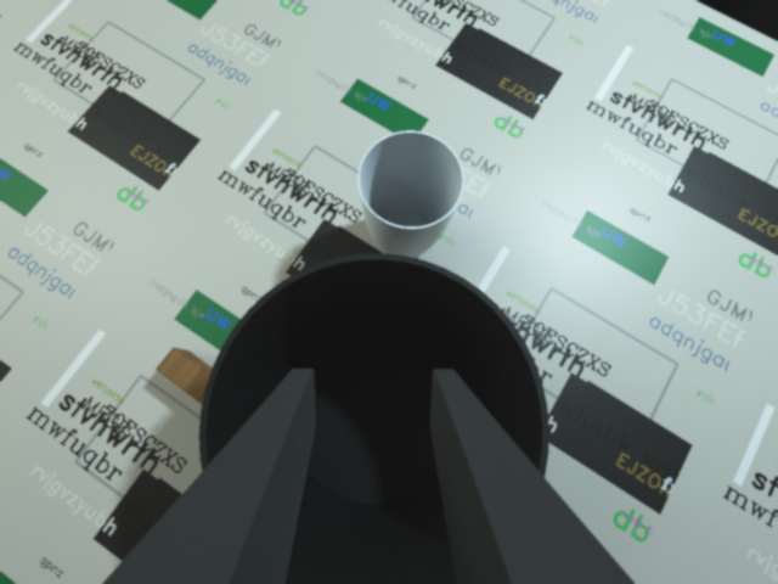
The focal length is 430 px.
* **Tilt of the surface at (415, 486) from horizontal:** 0 degrees
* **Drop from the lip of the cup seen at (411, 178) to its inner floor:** 11 centimeters
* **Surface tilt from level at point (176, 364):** 0 degrees
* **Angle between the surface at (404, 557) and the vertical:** 3 degrees
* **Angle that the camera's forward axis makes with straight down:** 13 degrees
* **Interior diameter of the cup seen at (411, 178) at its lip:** 7 centimeters
